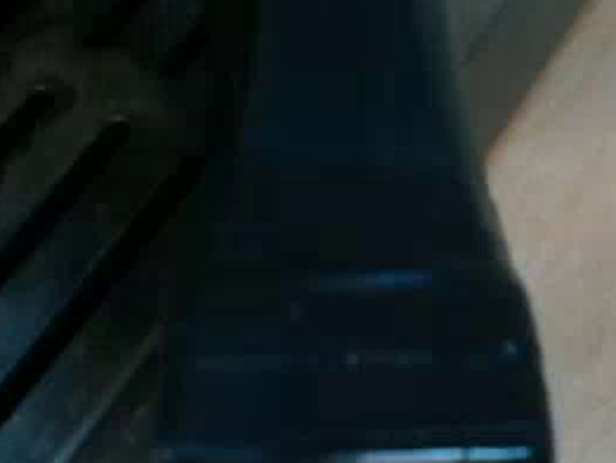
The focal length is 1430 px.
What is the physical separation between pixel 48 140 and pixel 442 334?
163mm

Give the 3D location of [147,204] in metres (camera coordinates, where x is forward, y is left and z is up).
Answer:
(0.240, 0.027, 0.005)

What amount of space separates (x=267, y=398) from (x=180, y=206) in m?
0.15

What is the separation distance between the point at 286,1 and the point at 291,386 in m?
0.04

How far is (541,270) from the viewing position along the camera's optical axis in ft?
1.00

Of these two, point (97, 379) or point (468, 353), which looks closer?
point (468, 353)

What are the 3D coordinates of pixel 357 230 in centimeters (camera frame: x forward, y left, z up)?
(10.7, -0.4, 0.0)

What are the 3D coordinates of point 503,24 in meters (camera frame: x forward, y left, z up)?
(0.281, -0.038, 0.039)

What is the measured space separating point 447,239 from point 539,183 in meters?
0.22

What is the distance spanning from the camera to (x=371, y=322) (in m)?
0.10

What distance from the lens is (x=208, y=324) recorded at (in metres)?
0.10

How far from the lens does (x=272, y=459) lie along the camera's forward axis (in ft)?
0.29

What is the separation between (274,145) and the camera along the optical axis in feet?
0.37

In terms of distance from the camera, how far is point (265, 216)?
10.8 cm

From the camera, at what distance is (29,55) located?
0.26 meters

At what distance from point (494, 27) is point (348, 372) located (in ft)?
0.63

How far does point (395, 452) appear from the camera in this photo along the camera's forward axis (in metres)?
0.09

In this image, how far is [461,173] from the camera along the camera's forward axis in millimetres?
111
